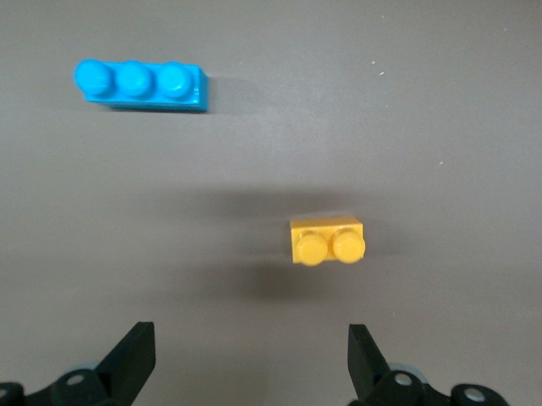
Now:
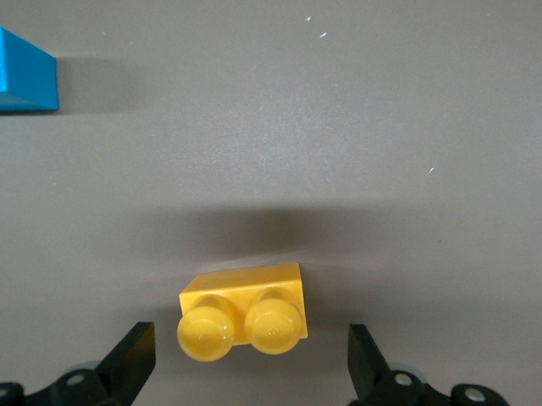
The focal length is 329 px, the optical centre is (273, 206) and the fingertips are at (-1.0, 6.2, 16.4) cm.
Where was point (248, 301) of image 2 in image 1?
[331, 234]
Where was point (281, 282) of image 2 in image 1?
[351, 225]
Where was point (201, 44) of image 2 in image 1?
[302, 74]
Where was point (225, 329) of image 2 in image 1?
[324, 247]
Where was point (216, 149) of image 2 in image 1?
[308, 142]
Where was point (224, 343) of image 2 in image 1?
[323, 255]
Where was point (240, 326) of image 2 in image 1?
[326, 249]
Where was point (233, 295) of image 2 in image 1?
[322, 231]
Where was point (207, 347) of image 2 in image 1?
[314, 257]
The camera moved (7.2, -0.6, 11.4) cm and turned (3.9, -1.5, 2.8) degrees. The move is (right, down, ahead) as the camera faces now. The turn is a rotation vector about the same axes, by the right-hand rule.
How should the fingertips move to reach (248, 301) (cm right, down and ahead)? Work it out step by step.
Same point in image 1: (331, 234)
Lens distortion: small
Corrected for the turn = (331, 234) rotated by (-3.9, 1.5, -2.8) degrees = (342, 254)
Disparity in x = 342 − 248 = 94 px
Pixels from centre = 342 − 273 = 69 px
Depth = (focal length × move right − pixels from centre × move ahead) / disparity = (329 × 7.2 − 69 × 11.4) / 94 = (2368.8 − 786.6) / 94 = 1582.2 / 94 = 16.8 cm
Right of the camera = (x − centre x) × depth / focal length = (248 − 273) × 16.8 / 329 = -1.3 cm
Down from the camera = (y − centre y) × depth / focal length = (301 − 206) × 16.8 / 329 = 4.9 cm
From the fingertips = (right, down, depth) − fingertips = (-1.3, 4.9, 16.8) − (-1.0, 6.2, 16.4) = (-0.3, -1.3, 0.4) cm
Between the fingers? maybe
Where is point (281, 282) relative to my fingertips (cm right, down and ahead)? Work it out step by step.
Same point in image 1: (351, 225)
Lens distortion: small
Corrected for the turn = (351, 225) rotated by (-3.9, 1.5, -2.8) degrees = (362, 244)
Disparity in x = 362 − 281 = 81 px
Pixels from centre = 362 − 273 = 89 px
Depth = (focal length × move right − pixels from centre × move ahead) / disparity = (329 × 7.2 − 89 × 11.4) / 81 = (2368.8 − 1014.6) / 81 = 1354.2 / 81 = 16.7 cm
Right of the camera = (x − centre x) × depth / focal length = (281 − 273) × 16.7 / 329 = 0.4 cm
Down from the camera = (y − centre y) × depth / focal length = (282 − 206) × 16.7 / 329 = 3.9 cm
From the fingertips = (right, down, depth) − fingertips = (0.4, 3.9, 16.7) − (-1.0, 6.2, 16.4) = (1.4, -2.3, 0.3) cm
Between the fingers? no
